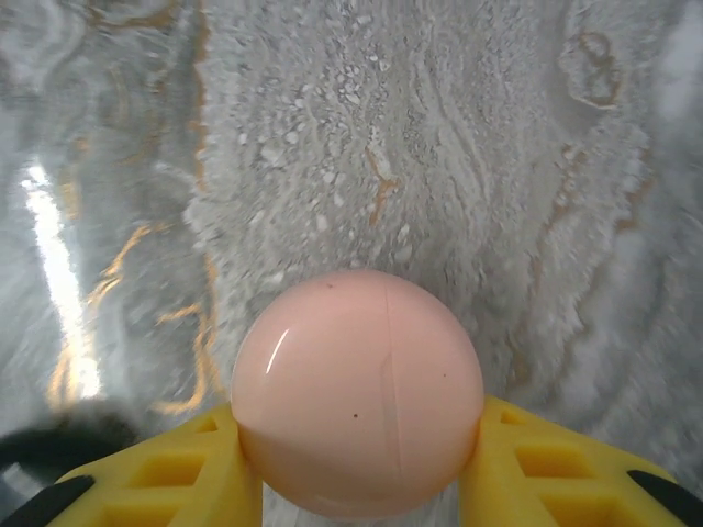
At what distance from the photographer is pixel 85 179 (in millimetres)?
115

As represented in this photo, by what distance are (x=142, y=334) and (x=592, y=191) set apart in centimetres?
13.1

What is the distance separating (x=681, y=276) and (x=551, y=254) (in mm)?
38

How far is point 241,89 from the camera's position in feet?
0.382

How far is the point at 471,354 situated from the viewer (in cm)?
8.3

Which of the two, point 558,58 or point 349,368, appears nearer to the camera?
point 349,368

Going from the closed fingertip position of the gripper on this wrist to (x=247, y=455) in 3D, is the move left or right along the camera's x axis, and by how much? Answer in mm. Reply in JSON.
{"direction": "left", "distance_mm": 18}

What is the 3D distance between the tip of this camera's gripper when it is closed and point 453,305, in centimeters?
4.4

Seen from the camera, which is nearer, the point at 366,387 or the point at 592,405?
the point at 366,387

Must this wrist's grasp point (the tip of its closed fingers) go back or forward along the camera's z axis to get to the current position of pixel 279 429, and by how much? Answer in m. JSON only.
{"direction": "back", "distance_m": 0.017}

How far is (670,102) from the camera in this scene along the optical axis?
12.0 cm

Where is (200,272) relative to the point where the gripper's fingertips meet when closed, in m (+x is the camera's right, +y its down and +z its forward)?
(-0.042, -0.033, 0.023)

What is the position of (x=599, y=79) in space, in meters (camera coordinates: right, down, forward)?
(0.069, -0.052, 0.120)

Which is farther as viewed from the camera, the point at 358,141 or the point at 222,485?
the point at 358,141

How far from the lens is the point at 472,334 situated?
0.119 m

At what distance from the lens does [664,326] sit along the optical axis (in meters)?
0.120

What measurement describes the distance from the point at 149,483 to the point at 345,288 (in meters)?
0.045

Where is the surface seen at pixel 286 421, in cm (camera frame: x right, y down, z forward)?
(-1.2, 2.8, 7.7)

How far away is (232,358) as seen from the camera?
11.6cm

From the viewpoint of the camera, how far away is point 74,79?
11.5cm

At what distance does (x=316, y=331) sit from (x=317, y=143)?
6.0 centimetres

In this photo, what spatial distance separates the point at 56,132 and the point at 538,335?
0.470ft

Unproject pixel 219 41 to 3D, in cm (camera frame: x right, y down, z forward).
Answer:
(-3.7, -6.1, 11.6)

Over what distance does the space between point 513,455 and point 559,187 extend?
79 millimetres

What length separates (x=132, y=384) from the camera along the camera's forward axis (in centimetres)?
11.6
